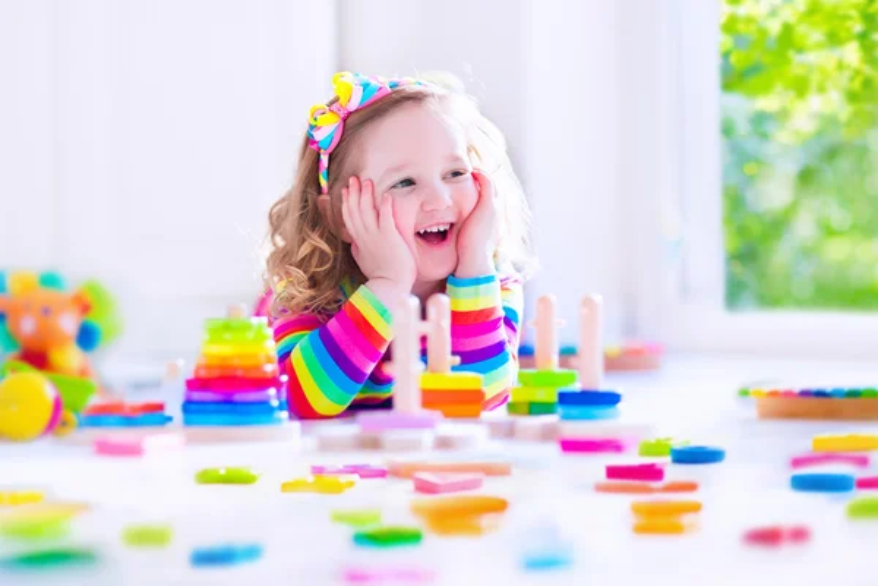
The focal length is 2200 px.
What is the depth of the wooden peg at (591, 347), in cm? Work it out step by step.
Opposite edges: (591, 293), (591, 389)
Actual size: about 7.3 cm
Size in pixels = 389 - 293 = 96 px
Distance from the camera = focal length * actual size / size in pixels = 2200 * 7.3 / 96 = 167.3 cm
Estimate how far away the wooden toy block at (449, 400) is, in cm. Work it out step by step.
Opposite edges: (421, 400), (484, 399)
Actual size: about 4.9 cm
Size in pixels = sqrt((484 - 421)^2 + (400 - 399)^2) = 63 px
Distance from the camera = focal length * actual size / size in pixels = 2200 * 4.9 / 63 = 171.1 cm
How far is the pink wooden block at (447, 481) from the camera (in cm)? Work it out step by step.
Opposite edges: (412, 482), (482, 484)
Actual size: about 4.6 cm
Size in pixels = sqrt((482 - 412)^2 + (484 - 482)^2) = 70 px
Distance from the camera = focal length * actual size / size in pixels = 2200 * 4.6 / 70 = 144.6 cm
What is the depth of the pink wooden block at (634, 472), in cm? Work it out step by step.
Opposite edges: (605, 472), (664, 472)
Actual size: about 4.0 cm
Size in pixels = 664 - 605 = 59 px
Distance from the camera = focal length * actual size / size in pixels = 2200 * 4.0 / 59 = 149.2 cm
